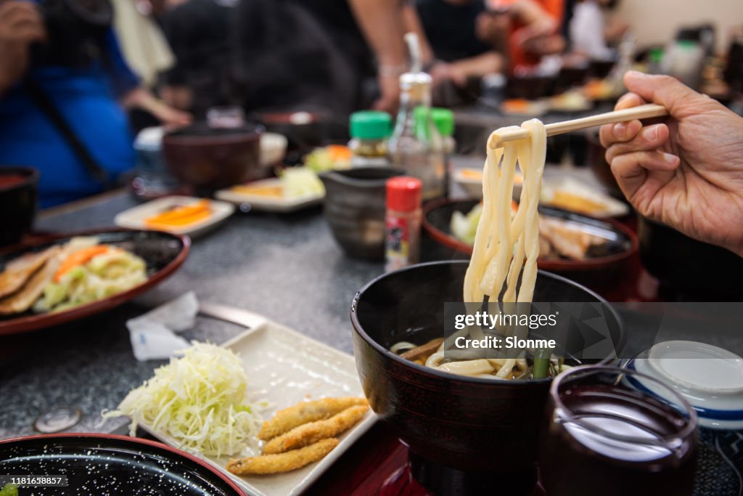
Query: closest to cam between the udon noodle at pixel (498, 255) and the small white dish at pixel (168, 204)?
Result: The udon noodle is nearer.
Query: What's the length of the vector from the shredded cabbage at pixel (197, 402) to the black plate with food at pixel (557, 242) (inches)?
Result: Best guess: 13.3 inches.
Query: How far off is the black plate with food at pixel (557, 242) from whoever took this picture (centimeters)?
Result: Close to 53.8 centimeters.
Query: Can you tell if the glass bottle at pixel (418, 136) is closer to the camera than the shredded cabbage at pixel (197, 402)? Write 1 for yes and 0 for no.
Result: 0
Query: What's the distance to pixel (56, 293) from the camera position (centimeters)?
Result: The camera is 47.5 centimeters from pixel (56, 293).
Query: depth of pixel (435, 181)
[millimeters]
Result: 649 millimeters from the camera.
